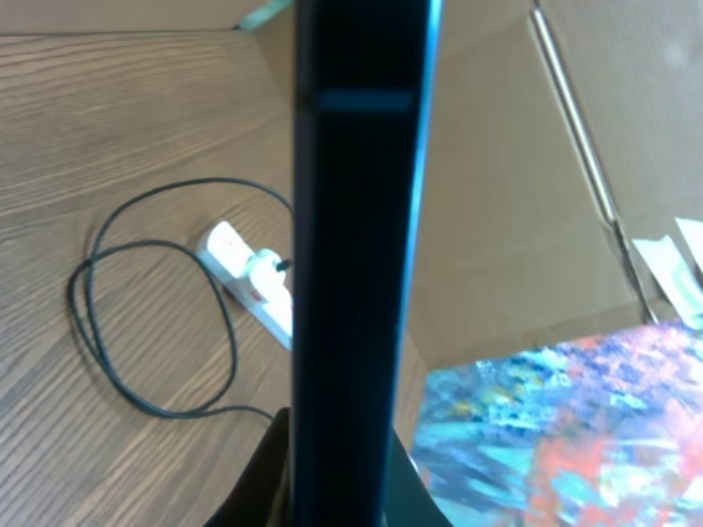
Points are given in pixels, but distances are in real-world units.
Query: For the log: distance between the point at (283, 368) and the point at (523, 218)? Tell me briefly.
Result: approx 0.541 m
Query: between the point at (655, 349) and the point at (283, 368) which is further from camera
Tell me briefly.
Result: The point at (655, 349) is further.
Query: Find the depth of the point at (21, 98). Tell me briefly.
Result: I'd estimate 0.415 m.
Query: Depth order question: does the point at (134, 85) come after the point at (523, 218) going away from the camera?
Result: Nope.
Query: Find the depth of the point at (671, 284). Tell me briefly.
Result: It's about 0.900 m away.
